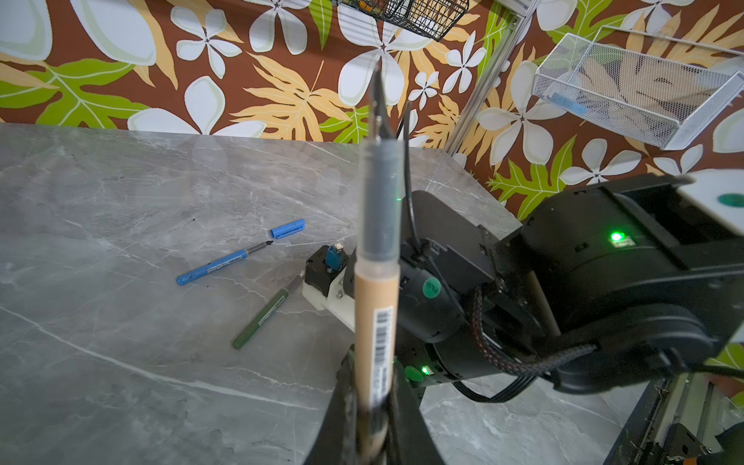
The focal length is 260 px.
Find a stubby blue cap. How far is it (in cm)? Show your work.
Pixel: (295, 226)
Edges: (271, 235), (304, 224)
Size in the image = sqrt((304 - 271)**2 + (235 - 224)**2) = 35 px
True size ~ 5.5 cm
Distance from the camera = focal length * true size / size in the image = 260 * 5.5 / 35 = 40.9 cm
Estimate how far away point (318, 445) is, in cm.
6.1
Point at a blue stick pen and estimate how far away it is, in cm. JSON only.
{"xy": [241, 254], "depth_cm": 34.9}
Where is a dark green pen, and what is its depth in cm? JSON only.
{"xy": [285, 291], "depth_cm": 33.1}
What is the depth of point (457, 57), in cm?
68.7
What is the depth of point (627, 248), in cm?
12.0
